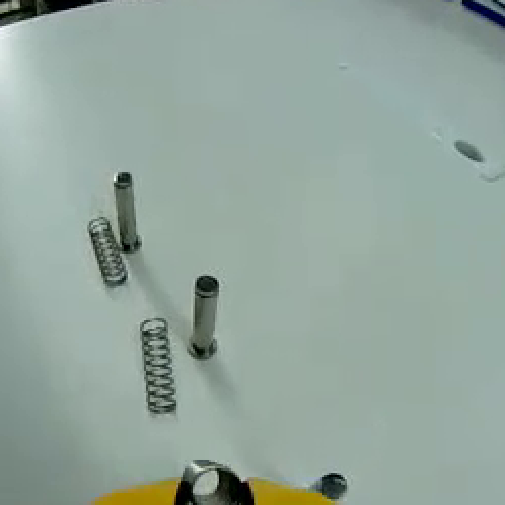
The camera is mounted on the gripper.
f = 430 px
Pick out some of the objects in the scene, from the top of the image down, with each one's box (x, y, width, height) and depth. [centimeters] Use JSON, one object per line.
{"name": "metal spring", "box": [87, 217, 41, 69], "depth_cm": 27.3}
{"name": "metal spring", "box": [140, 318, 36, 96], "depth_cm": 23.9}

